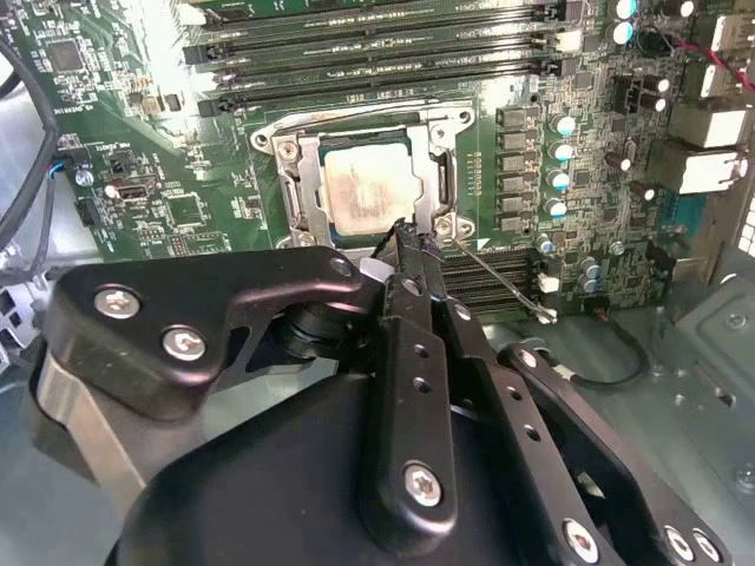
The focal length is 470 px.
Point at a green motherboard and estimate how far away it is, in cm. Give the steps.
Pixel: (195, 105)
Endpoints: (61, 156), (650, 156)
Size in pixels = 650 - 61 = 589 px
True size ≈ 27.9 cm
Distance = focal length · true size / size in pixels = 470 · 27.9 / 589 = 22.3 cm
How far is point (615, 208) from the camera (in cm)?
23.8
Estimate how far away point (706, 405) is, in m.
0.198
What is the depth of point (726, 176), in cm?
20.1
